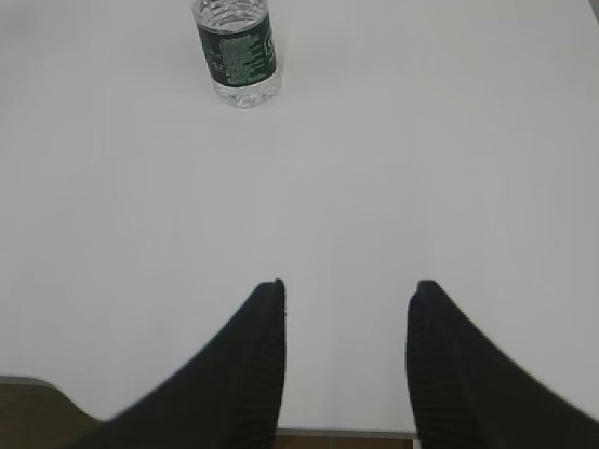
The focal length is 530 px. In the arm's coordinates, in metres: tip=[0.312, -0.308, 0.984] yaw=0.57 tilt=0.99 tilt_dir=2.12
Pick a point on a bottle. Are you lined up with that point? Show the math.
Bottle: pixel (235, 35)
Going straight down, the gripper lands at: (322, 437)
Error right in the picture ≈ -0.071 m
Error up in the picture ≈ 0.280 m
Picture right, in the arm's axes = (cos(yaw), sin(yaw)) = (cos(0.57), sin(0.57)) = (0.842, 0.540)
Picture up, in the arm's axes = (-sin(yaw), cos(yaw)) = (-0.540, 0.842)
Move = error right × picture right + error up × picture up = -0.071 × (0.842, 0.540) + 0.280 × (-0.540, 0.842) = (-0.211, 0.197) m
New position = tip + move = (0.312, -0.308) + (-0.211, 0.197) = (0.101, -0.111) m
Distance to move = √((-0.211)² + 0.197²) = 0.289 m
Lined up (within 0.02 m)? 0.289 ≥ 0.02, so no
